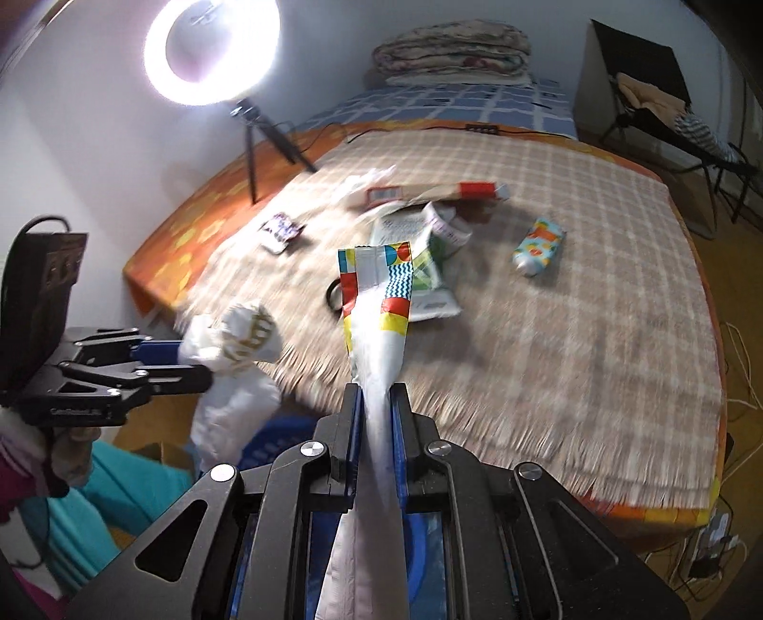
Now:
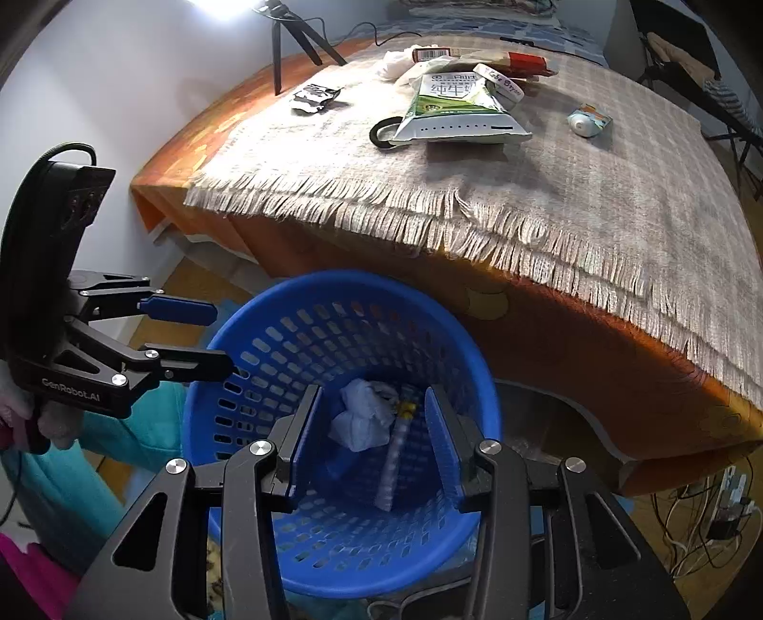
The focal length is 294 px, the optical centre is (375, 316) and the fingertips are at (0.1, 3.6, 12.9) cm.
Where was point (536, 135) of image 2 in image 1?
[476, 290]
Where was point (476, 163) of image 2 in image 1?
[413, 336]
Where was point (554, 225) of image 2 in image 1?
[472, 401]
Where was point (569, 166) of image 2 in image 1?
[502, 327]
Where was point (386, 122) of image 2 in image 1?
[340, 280]
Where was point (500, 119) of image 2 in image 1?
[434, 296]
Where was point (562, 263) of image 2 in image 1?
[473, 438]
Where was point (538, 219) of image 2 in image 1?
[458, 397]
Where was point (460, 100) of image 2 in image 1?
[403, 264]
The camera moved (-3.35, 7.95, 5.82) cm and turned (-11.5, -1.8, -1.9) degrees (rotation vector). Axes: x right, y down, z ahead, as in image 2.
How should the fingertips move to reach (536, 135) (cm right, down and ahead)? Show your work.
Same point in image 1: (476, 290)
Lens distortion: too large to triangulate
Depth ≈ 18.6 cm
Right of the camera ≈ 13.7 cm
Down from the camera ≈ -15.4 cm
From the fingertips = (right, down, depth) - fingertips = (13.7, -15.4, 18.6) - (0.1, 3.6, 12.9) = (13.6, -19.0, 5.7) cm
Is that point where the fingertips would close? no
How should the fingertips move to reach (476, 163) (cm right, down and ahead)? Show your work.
Same point in image 1: (413, 336)
Lens distortion: too large to triangulate
Depth ≈ 18.3 cm
Right of the camera ≈ 7.3 cm
Down from the camera ≈ -11.1 cm
From the fingertips = (right, down, depth) - fingertips = (7.3, -11.1, 18.3) - (0.1, 3.6, 12.9) = (7.2, -14.7, 5.4) cm
Is that point where the fingertips would close? no
